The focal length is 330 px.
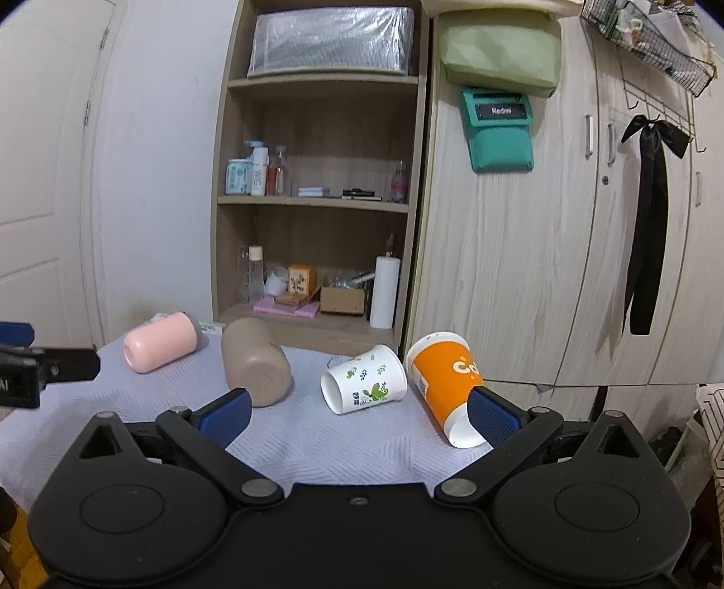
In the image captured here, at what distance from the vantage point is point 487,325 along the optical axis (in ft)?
2.284

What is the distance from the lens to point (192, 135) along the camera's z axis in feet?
3.310

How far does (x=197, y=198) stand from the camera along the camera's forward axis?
1.082m

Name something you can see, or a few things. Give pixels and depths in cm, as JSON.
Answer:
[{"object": "taupe cup", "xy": [255, 367], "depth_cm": 34.3}, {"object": "orange paper cup", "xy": [447, 385], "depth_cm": 34.8}, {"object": "pink cup", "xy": [161, 349], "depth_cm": 39.5}, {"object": "wardrobe", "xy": [543, 271], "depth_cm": 64.4}]

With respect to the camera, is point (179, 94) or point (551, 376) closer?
point (551, 376)

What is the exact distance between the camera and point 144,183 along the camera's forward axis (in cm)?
107.3

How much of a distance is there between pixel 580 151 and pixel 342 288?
698 mm

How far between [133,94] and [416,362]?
1497 mm

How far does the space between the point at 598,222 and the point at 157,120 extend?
1.488m

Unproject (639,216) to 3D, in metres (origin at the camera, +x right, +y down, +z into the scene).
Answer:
(0.599, -0.205, 0.505)

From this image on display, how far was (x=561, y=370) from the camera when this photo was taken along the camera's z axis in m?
0.710

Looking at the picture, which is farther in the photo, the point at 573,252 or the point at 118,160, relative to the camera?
the point at 118,160

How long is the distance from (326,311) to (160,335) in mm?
554

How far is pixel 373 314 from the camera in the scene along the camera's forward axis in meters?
0.860

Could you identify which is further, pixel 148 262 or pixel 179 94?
pixel 148 262

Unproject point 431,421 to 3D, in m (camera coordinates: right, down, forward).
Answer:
(0.086, 0.126, 0.374)

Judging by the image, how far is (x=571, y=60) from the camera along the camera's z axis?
18.73 inches

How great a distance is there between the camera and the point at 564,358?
2.293 feet
